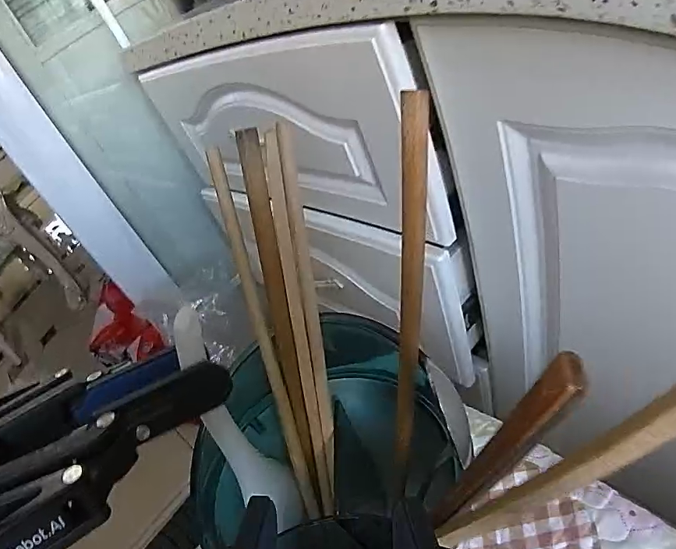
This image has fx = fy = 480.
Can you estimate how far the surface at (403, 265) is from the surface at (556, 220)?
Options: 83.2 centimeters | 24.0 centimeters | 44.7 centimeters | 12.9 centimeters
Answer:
24.0 centimeters
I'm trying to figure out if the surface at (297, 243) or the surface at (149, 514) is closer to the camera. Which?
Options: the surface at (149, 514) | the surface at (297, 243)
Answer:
the surface at (297, 243)
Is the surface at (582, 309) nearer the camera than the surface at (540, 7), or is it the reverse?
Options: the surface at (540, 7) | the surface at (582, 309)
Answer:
the surface at (540, 7)
